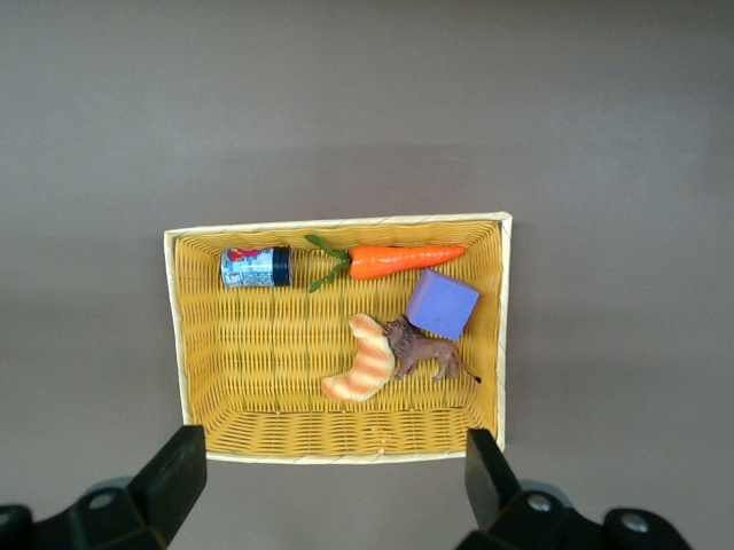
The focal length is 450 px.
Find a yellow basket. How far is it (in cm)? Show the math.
Position in the image: (256, 348)
Edge pixels: (176, 350), (505, 334)
Span in the image = √((505 − 176)² + (350 − 334)²) = 329 px
Physical span ≈ 38.3 cm
Depth = focal length × physical span / span in the image = 450 × 38.3 / 329 = 52.4 cm
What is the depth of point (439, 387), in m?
0.579
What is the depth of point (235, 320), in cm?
57.2
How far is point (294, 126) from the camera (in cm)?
53.9
